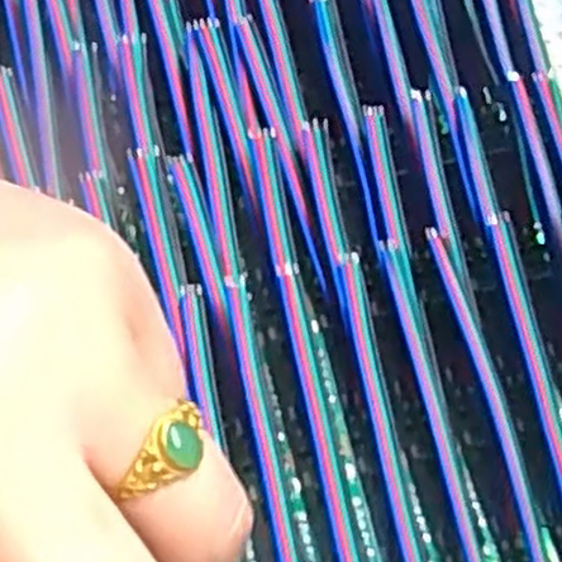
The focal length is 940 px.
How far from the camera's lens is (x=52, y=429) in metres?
0.139

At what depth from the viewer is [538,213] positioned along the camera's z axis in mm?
218

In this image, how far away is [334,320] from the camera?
20.9 cm

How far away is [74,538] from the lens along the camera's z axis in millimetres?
138

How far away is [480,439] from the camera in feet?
0.676

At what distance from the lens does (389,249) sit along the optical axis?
207mm

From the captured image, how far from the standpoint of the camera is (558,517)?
202 mm
